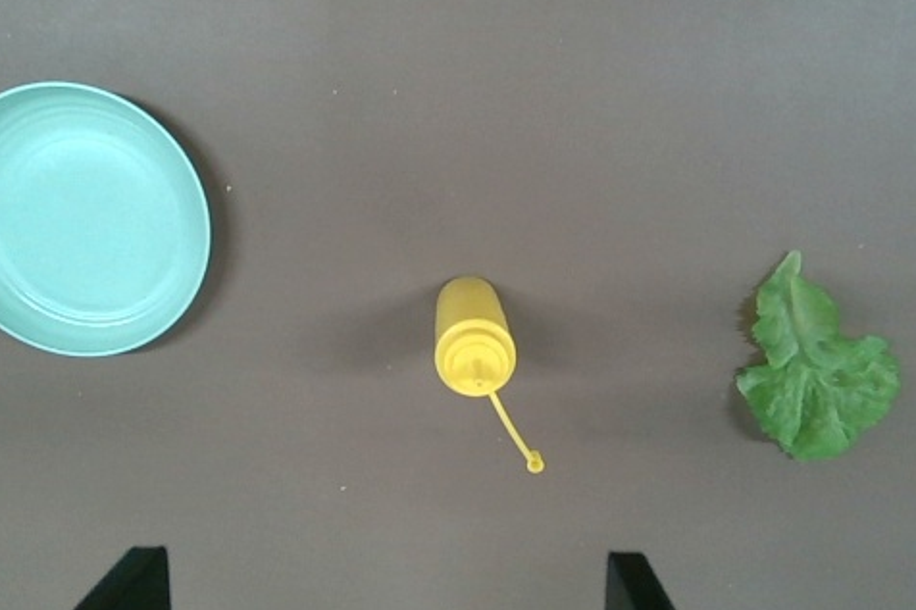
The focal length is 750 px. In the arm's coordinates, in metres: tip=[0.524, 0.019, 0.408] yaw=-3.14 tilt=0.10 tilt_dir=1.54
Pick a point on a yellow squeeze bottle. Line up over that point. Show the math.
Yellow squeeze bottle: pixel (474, 351)
Where the gripper would land: (425, 261)
Gap right in the image: about 0.030 m
Gap up in the image: about -0.027 m
Image right, in the arm's axes = (cos(yaw), sin(yaw)) = (cos(-3.14), sin(-3.14)) = (-1.000, -0.002)
Image up, in the arm's axes = (-sin(yaw), cos(yaw)) = (0.002, -1.000)
Move = gap right * image right + gap up * image up = 0.030 * (-1.000, -0.002) + (-0.027) * (0.002, -1.000) = (-0.030, 0.027) m
New position = tip + move = (0.524, 0.019) + (-0.030, 0.027) = (0.494, 0.046) m
Distance to move = sqrt((-0.030)^2 + 0.027^2) = 0.040 m
Already lined up (within 0.02 m)? 0.040 >= 0.02, so no
